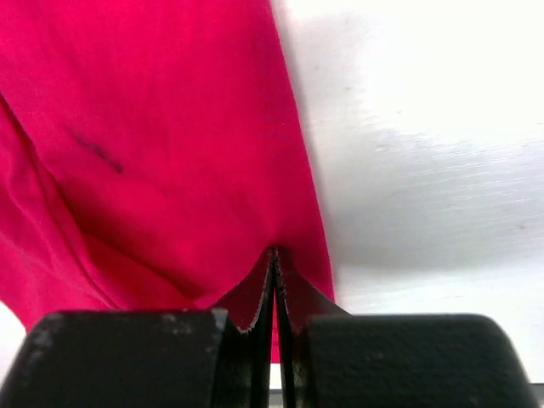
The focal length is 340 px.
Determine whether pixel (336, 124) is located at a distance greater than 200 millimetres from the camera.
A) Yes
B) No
B
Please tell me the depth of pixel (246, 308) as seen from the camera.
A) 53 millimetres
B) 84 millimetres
B
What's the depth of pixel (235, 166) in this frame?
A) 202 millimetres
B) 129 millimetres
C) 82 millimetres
B
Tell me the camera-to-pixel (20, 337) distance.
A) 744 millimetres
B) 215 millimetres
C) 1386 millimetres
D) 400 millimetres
B
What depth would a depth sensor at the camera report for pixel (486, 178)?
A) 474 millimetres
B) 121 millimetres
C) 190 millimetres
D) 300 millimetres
B
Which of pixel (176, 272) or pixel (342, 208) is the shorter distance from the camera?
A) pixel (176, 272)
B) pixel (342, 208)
B
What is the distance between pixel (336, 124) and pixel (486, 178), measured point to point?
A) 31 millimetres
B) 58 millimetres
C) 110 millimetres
B
